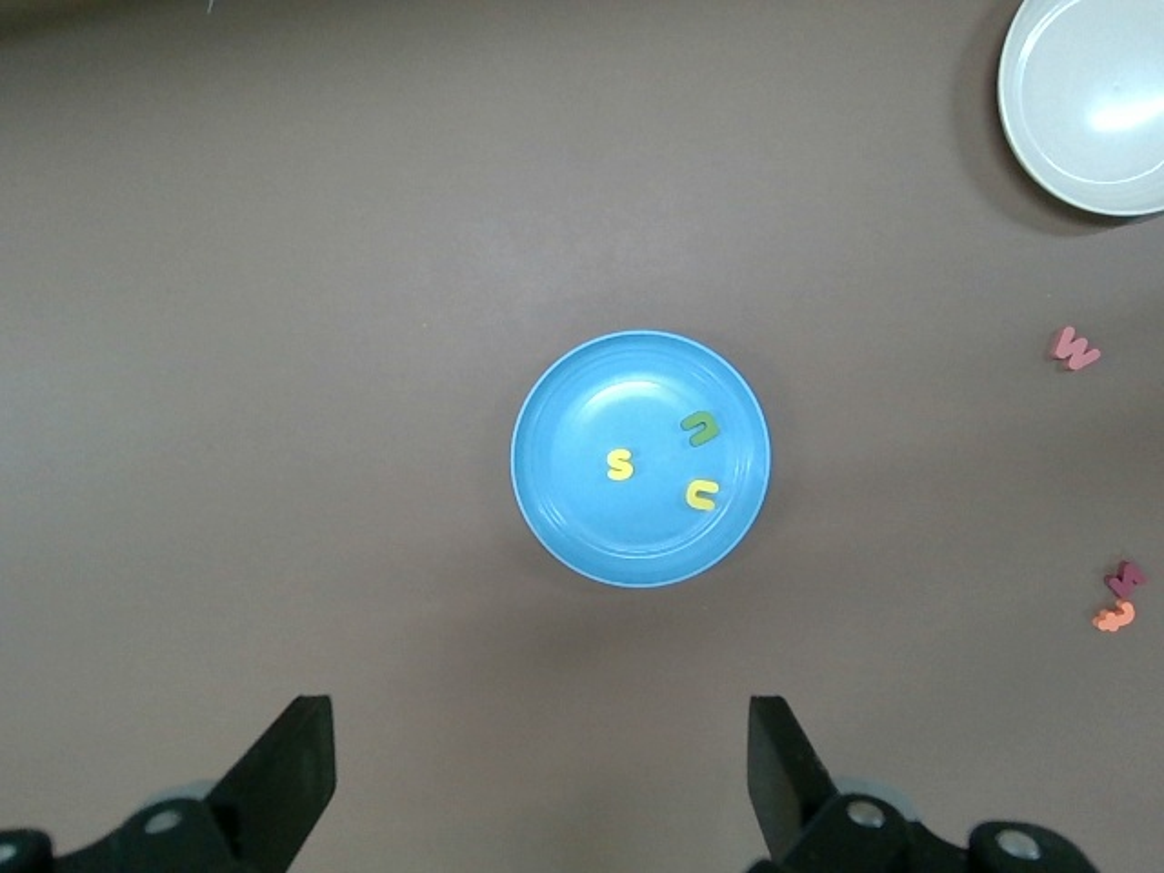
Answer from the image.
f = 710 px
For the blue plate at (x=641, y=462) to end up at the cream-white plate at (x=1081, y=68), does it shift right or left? right
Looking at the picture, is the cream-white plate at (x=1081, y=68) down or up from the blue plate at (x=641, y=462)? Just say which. up
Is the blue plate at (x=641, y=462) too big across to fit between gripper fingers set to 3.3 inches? yes
